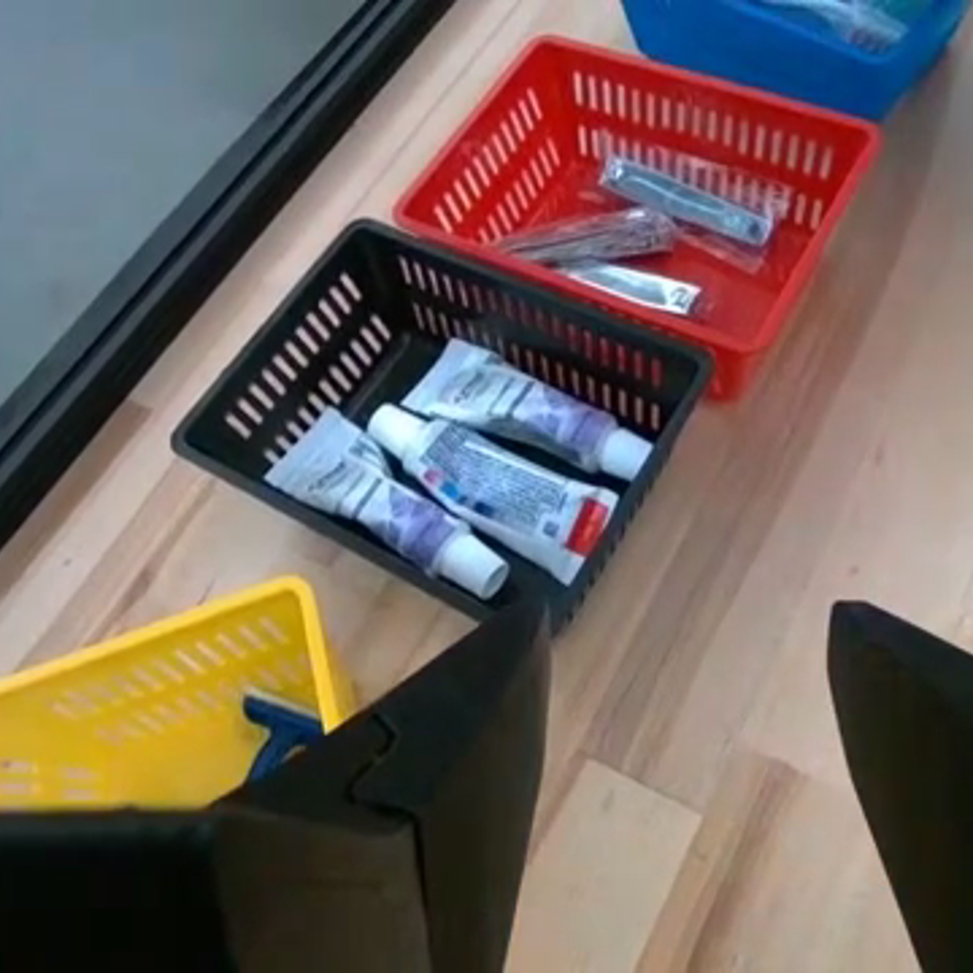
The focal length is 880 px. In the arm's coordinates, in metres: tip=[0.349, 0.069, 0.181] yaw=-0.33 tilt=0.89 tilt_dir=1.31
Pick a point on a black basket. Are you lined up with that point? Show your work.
Black basket: pixel (433, 406)
Where the gripper would land, going straight down: (709, 866)
Error right in the image ~ -0.094 m
Error up in the image ~ 0.160 m
Image right, in the arm's axes = (cos(yaw), sin(yaw)) = (cos(-0.33), sin(-0.33)) = (0.946, -0.324)
Image up, in the arm's axes = (-sin(yaw), cos(yaw)) = (0.324, 0.946)
Move = error right * image right + error up * image up = -0.094 * (0.946, -0.324) + 0.160 * (0.324, 0.946) = (-0.037, 0.182) m
Goal = tip + move = (0.349, 0.069) + (-0.037, 0.182) = (0.312, 0.251) m
Length of the move = sqrt((-0.037)**2 + 0.182**2) = 0.186 m
Lined up (within 0.02 m)? 0.186 >= 0.02, so no
